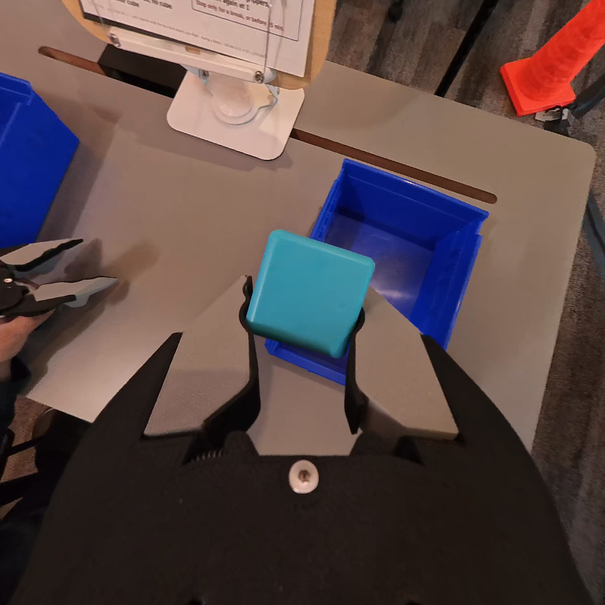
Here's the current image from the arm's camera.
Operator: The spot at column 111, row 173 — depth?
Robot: 45.8 cm
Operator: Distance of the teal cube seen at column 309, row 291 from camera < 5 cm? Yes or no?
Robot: no
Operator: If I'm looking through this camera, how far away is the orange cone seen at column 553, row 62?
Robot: 115.6 cm
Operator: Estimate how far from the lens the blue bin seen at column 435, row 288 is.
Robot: 38.9 cm
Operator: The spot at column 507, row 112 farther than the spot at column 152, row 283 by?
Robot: 88.8 cm
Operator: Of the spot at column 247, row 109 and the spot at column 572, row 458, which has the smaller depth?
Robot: the spot at column 247, row 109
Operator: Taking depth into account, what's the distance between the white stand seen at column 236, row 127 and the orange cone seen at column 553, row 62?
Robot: 163.4 cm
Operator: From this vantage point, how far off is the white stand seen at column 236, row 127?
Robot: 46.6 cm
